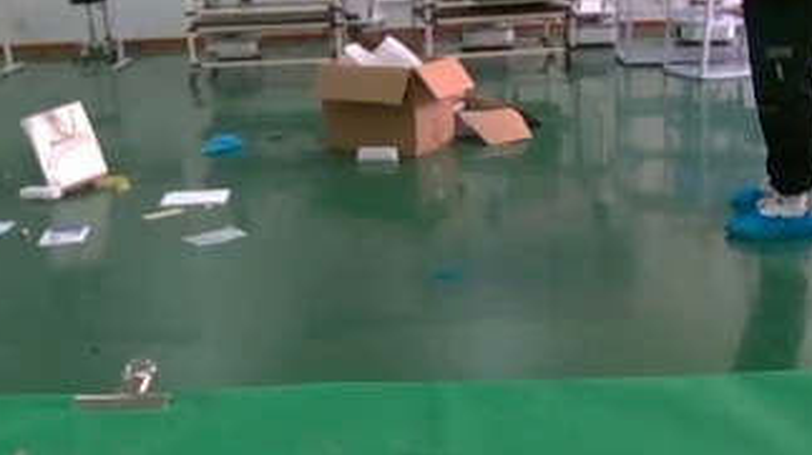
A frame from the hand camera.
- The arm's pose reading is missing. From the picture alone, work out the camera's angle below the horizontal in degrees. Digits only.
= 18
